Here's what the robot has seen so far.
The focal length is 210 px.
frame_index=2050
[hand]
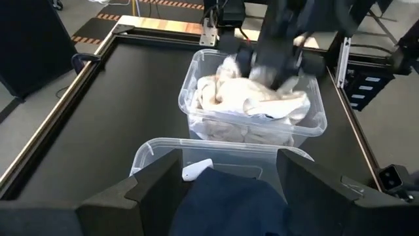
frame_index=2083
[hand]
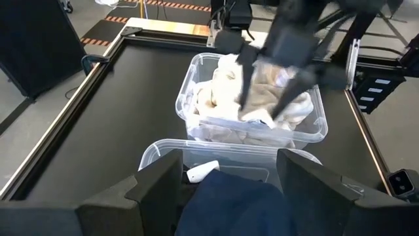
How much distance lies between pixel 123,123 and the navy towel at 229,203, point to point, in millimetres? approximately 335mm
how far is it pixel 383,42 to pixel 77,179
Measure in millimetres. approximately 3581mm
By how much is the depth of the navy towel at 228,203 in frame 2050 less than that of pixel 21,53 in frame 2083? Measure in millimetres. 1162mm
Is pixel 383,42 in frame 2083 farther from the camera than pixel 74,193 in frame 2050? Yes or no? yes
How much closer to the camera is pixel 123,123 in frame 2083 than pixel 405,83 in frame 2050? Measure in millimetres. 1694mm
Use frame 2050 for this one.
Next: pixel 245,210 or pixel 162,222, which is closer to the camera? pixel 162,222
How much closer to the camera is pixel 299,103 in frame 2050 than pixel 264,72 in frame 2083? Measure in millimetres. 56mm
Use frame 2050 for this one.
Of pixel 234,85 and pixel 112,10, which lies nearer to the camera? pixel 234,85
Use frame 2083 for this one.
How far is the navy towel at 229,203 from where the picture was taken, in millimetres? approximately 297mm
